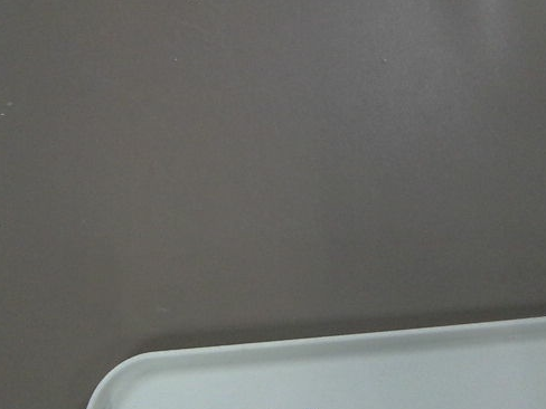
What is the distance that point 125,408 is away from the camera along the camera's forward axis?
25.6cm

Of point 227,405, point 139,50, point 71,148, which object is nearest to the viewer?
point 227,405

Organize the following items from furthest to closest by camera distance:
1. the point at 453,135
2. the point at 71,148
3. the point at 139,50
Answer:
the point at 453,135 → the point at 139,50 → the point at 71,148

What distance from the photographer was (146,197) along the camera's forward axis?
0.945ft

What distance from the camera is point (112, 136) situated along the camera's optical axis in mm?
293

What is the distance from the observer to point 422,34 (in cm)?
34.8

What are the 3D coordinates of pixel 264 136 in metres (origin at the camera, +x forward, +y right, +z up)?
(0.310, -0.005, 0.040)

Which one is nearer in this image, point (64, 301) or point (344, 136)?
point (64, 301)

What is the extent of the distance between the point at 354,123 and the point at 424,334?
130 millimetres

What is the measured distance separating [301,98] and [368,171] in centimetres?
6.0

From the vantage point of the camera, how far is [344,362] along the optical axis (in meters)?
0.283

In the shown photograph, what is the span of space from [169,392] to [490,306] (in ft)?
0.621

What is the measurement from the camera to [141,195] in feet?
0.945

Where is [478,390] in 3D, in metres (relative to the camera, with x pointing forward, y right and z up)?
(0.292, 0.114, -0.104)

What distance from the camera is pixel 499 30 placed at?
0.359m

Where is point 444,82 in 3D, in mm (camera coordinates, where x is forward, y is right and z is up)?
(341, 108, 77)

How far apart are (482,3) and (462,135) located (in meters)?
0.097

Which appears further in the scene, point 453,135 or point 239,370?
point 453,135

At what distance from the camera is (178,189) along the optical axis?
0.960ft

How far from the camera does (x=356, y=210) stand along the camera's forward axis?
1.012 feet

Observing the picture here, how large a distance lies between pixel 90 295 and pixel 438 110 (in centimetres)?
23.6

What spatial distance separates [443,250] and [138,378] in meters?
0.187
